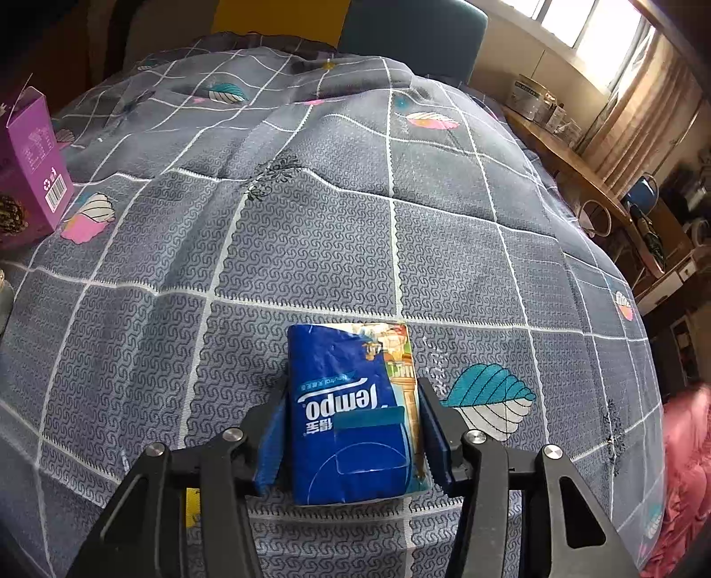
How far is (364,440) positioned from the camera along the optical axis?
88mm

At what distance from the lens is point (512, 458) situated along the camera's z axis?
6.8 centimetres

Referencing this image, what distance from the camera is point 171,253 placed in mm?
138

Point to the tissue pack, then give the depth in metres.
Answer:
(353, 414), 0.093 metres

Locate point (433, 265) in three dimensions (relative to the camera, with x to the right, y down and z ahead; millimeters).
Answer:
(54, -31, 178)

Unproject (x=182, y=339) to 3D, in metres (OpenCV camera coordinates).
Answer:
(-0.086, 0.015, 0.118)

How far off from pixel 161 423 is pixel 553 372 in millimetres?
244

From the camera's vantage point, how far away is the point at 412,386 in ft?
0.34

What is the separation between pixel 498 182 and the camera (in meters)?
0.24

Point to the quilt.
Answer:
(311,214)

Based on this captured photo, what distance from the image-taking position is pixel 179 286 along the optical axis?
0.428 ft

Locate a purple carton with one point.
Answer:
(31, 169)

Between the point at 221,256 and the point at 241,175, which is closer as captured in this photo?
the point at 221,256

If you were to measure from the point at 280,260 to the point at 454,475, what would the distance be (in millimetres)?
138

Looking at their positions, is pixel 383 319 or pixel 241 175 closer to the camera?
pixel 383 319

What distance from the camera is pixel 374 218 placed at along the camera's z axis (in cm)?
18.8

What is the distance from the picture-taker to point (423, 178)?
22.3cm

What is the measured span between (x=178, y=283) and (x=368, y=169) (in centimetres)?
17.4

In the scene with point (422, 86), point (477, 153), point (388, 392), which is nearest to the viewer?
point (388, 392)

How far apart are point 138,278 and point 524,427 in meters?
0.25
